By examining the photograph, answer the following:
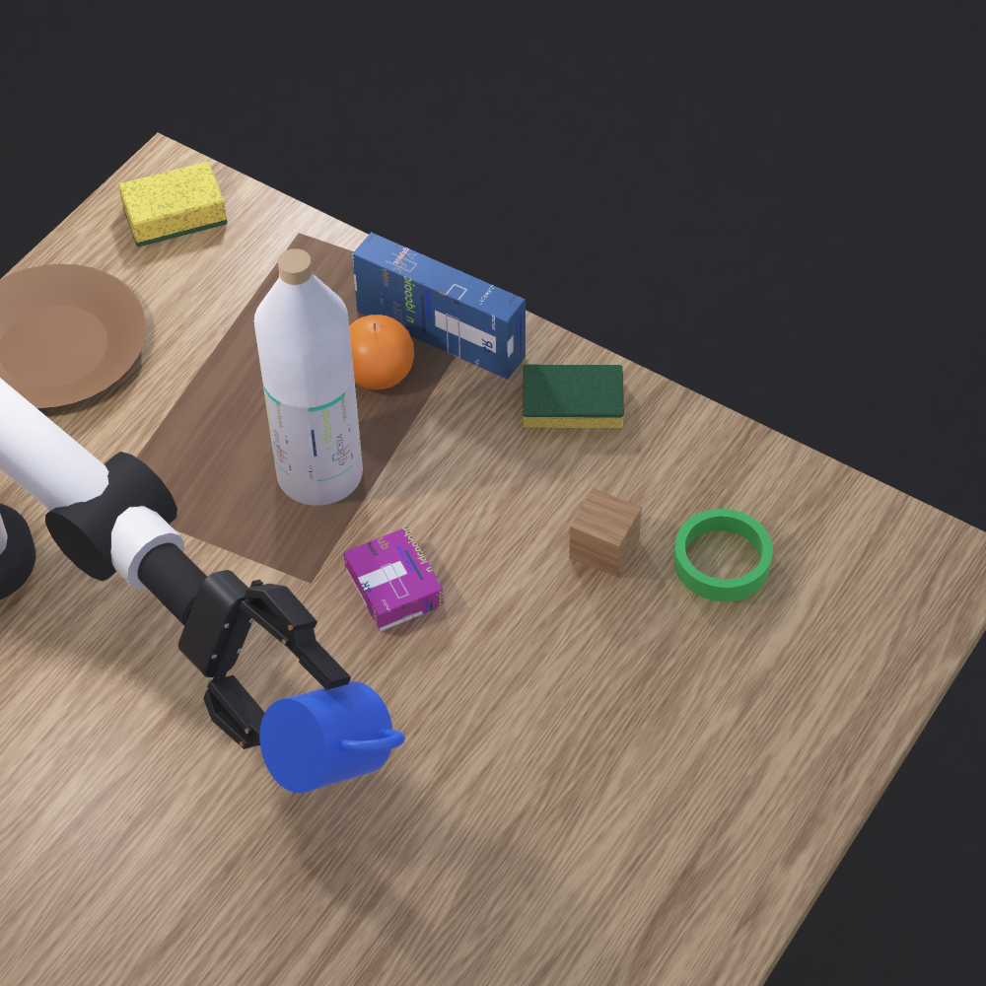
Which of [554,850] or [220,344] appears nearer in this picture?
[554,850]

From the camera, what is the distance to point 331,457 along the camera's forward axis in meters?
2.134

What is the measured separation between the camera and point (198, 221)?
240.9 cm

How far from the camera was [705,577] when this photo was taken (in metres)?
2.103

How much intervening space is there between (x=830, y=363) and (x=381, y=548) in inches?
50.73

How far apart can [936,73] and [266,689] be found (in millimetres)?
2019

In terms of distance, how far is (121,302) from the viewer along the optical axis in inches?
92.01

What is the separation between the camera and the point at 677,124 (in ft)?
11.612

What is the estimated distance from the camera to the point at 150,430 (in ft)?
7.385

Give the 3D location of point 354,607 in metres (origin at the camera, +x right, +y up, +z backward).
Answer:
(-0.135, -0.112, -2.114)

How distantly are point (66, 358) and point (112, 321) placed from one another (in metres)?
0.066

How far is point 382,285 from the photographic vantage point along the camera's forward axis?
228.5 cm

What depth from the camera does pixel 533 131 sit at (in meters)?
3.533

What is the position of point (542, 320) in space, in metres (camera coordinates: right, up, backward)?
(0.054, 0.185, -2.337)

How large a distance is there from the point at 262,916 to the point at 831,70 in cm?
215.1

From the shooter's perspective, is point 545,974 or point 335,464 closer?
point 545,974

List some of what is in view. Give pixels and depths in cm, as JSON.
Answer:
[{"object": "sponge", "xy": [573, 396], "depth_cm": 224.1}, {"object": "bottle", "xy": [309, 385], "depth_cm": 204.0}]
